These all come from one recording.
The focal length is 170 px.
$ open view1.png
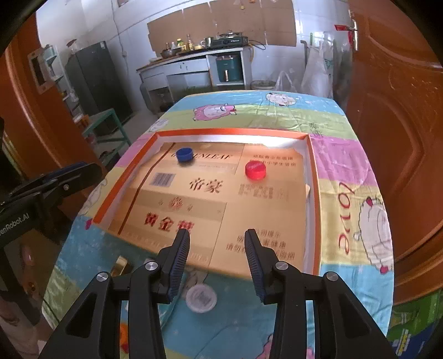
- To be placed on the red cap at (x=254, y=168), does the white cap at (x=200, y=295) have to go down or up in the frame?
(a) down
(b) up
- b
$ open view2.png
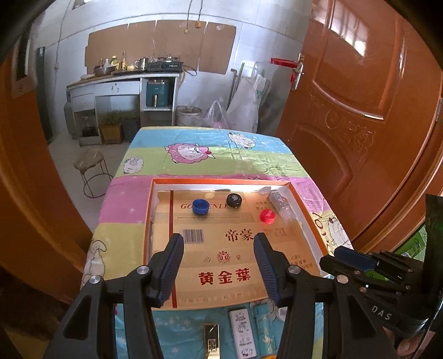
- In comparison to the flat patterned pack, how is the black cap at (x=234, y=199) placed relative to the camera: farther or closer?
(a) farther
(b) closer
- a
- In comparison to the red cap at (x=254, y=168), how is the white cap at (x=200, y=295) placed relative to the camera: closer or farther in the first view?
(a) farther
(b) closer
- b
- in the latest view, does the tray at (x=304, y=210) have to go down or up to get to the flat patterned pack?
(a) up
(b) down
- b
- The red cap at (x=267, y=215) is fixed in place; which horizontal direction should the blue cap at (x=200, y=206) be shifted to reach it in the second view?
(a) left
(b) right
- b
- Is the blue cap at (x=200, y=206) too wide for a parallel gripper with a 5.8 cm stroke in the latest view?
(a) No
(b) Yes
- a
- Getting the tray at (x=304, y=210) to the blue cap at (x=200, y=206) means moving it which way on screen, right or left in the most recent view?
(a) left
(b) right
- a
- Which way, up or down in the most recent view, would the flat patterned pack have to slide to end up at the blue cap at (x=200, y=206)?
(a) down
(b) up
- b
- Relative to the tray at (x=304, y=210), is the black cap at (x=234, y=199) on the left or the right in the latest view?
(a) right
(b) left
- b
